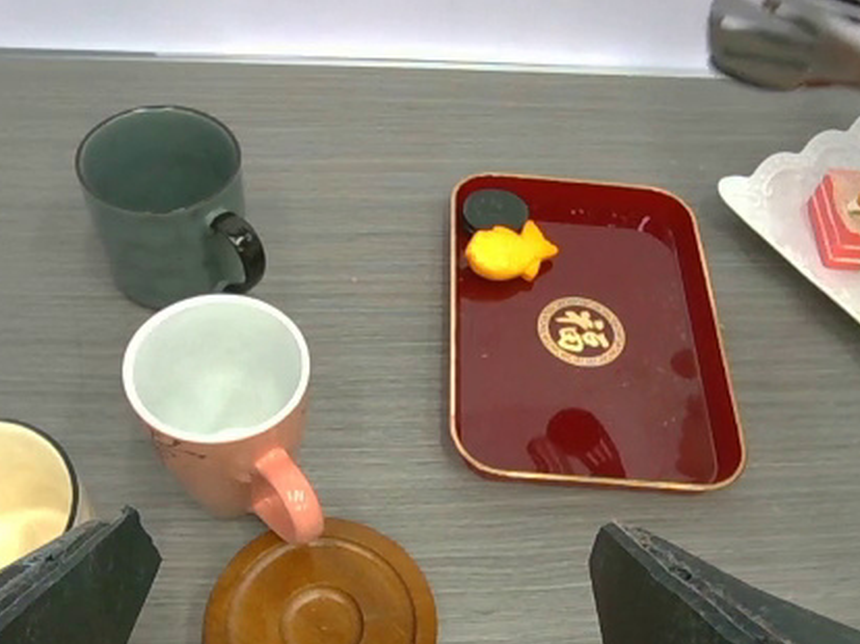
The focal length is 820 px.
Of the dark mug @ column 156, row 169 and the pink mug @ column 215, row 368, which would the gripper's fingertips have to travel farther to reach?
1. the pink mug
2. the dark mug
2.
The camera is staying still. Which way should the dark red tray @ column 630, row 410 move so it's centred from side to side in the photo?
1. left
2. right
1.
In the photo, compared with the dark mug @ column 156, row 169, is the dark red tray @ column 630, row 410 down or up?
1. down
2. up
1.
